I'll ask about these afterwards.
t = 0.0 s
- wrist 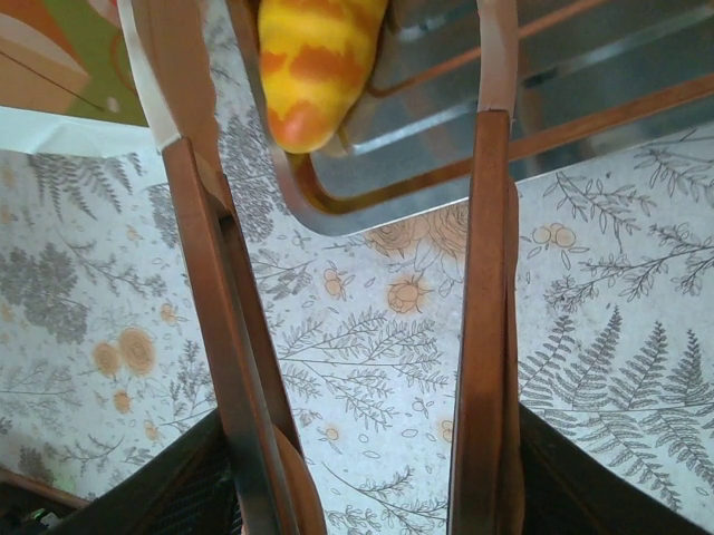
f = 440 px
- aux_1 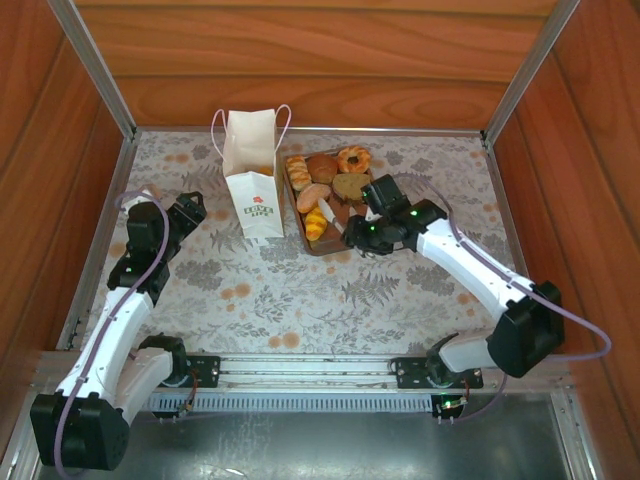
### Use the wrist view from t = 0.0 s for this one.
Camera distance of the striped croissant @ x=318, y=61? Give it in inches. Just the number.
8.0

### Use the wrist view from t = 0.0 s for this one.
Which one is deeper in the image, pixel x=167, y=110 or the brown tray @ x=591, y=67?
brown tray @ x=591, y=67

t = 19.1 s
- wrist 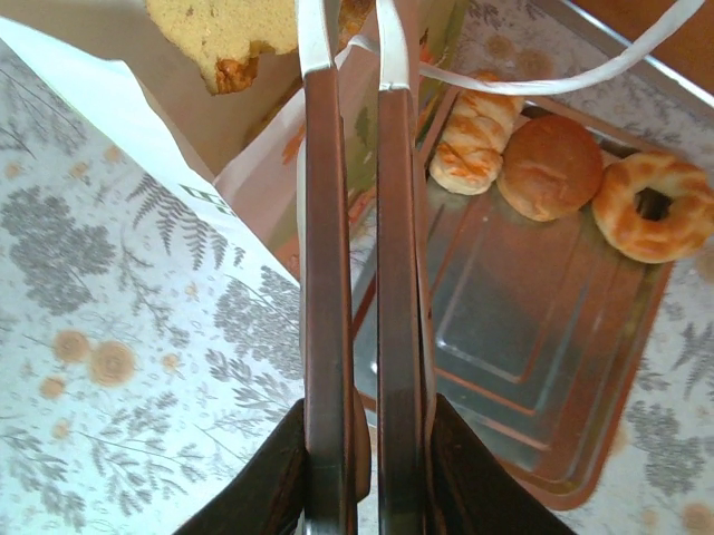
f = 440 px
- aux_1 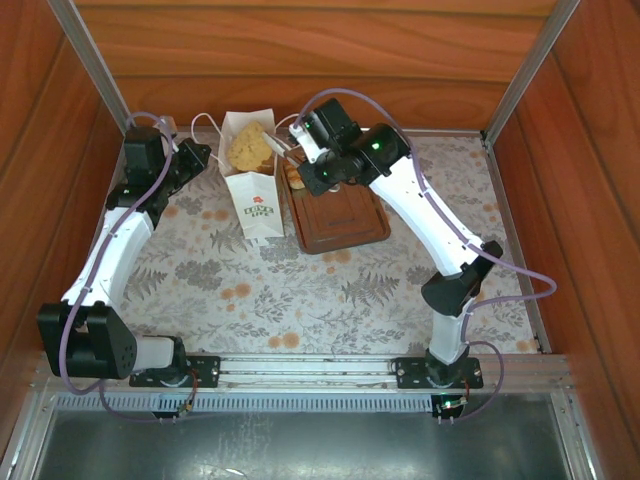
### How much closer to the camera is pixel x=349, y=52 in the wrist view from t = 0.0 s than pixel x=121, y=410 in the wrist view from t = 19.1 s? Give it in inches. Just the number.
6.8

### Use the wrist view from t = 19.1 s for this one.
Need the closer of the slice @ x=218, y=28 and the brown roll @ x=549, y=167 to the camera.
slice

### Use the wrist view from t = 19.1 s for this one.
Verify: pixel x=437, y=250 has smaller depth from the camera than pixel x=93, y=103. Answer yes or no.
no

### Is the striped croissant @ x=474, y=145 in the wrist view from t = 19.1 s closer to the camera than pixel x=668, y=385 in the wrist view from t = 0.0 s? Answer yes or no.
no

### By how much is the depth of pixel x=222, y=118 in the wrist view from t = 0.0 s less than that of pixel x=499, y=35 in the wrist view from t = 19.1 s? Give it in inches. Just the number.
6.6

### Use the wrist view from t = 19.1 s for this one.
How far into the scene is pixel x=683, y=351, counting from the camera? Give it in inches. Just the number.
15.6

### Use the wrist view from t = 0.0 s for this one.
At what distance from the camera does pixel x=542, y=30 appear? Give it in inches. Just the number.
7.7

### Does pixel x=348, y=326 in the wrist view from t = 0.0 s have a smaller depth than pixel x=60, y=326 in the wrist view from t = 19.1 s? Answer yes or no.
yes

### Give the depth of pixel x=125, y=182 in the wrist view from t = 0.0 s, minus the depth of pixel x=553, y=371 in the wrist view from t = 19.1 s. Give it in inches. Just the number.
-2.8

